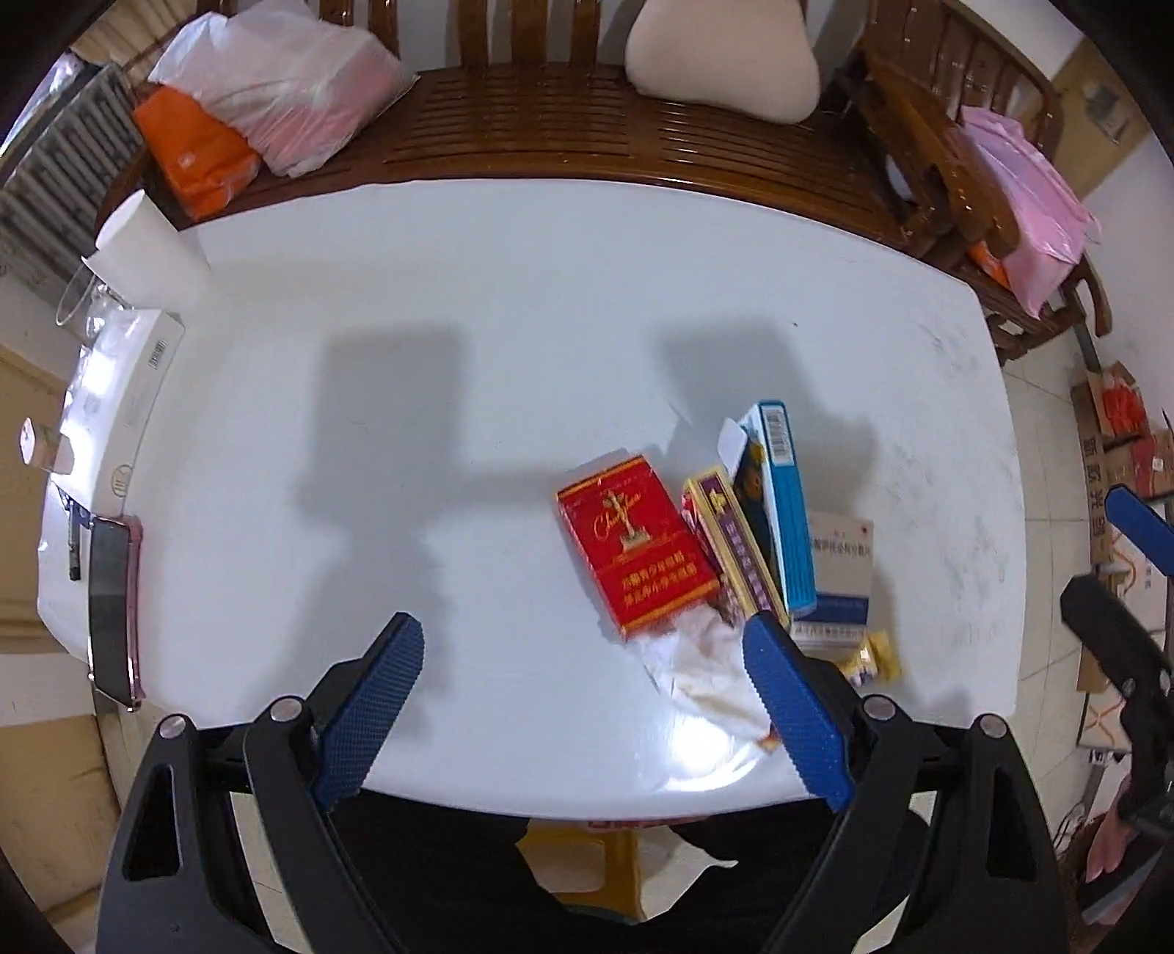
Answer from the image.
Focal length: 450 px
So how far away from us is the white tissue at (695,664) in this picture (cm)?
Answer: About 21.4 cm.
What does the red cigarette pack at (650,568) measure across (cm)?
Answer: About 5.4 cm.
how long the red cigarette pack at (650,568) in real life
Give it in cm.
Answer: About 8.4 cm.
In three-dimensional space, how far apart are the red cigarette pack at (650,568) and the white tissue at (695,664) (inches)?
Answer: About 2.2 in.
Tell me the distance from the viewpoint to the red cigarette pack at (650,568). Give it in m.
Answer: About 0.220 m.
